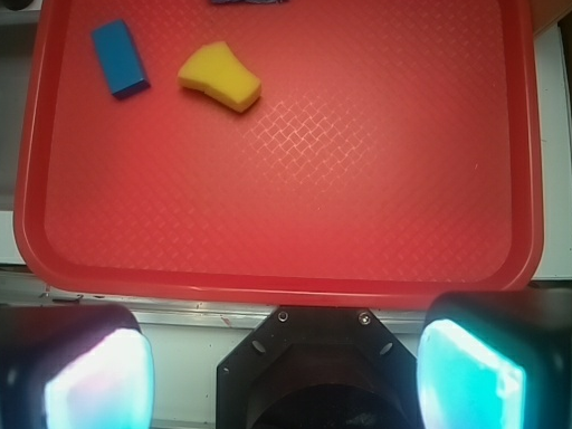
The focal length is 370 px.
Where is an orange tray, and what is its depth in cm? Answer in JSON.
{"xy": [377, 182], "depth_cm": 28.9}
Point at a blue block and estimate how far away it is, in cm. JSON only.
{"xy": [118, 57], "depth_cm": 29.0}
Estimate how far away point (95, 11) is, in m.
0.309
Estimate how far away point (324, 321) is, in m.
0.262
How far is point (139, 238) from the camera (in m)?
0.289
